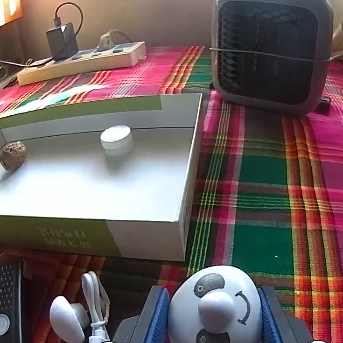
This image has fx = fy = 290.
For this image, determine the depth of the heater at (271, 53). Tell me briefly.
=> Roughly 9.5 inches.
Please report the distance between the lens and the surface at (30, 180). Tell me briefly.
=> 9.5 inches or so.
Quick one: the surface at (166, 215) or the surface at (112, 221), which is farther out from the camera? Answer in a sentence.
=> The more distant is the surface at (166, 215).
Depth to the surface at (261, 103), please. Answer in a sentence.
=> It's roughly 10.9 inches from the lens.
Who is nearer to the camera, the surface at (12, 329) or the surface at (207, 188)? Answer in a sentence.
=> The surface at (12, 329) is in front.
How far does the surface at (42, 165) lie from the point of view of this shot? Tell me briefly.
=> 10.1 inches, roughly.
